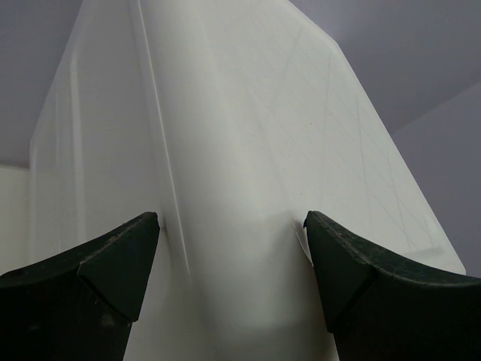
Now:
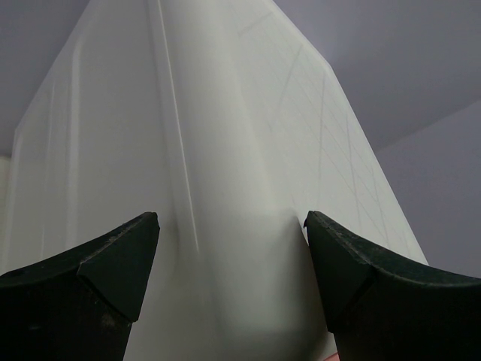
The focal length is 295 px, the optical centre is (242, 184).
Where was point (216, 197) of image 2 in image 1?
[191, 206]
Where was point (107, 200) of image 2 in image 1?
[103, 211]
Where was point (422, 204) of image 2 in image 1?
[444, 180]
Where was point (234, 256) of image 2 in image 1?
[210, 266]
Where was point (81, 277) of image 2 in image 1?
on the gripper
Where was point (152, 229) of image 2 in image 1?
on the gripper
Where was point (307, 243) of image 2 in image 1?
moved
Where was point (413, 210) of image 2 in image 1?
[436, 188]
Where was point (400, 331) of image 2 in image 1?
on the gripper
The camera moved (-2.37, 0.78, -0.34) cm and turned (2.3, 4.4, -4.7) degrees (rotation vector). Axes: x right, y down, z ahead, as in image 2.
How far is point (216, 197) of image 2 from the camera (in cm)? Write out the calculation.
Same point in image 1: (191, 206)
Lens distortion: small
Corrected for the turn = (191, 206) rotated by (-2.3, -4.4, 4.7) degrees = (165, 213)
Disparity in x = 165 - 216 = -51 px
Pixels from centre = 165 - 242 = -77 px
Depth = (focal length × move right - pixels from centre × move ahead) / disparity = (295 × (-2.37) - (-77) × (-0.34)) / (-51) = (-699.15 - 26.18) / (-51) = -725.33 / (-51) = 14.2 cm
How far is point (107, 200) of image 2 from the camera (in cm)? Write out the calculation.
Same point in image 1: (103, 211)
Lens distortion: small
Corrected for the turn = (103, 211) rotated by (-2.3, -4.4, 4.7) degrees = (71, 211)
Disparity in x = 71 - 107 = -36 px
Pixels from centre = 71 - 242 = -171 px
Depth = (focal length × move right - pixels from centre × move ahead) / disparity = (295 × (-2.37) - (-171) × (-0.34)) / (-36) = (-699.15 - 58.14) / (-36) = -757.29 / (-36) = 21.0 cm
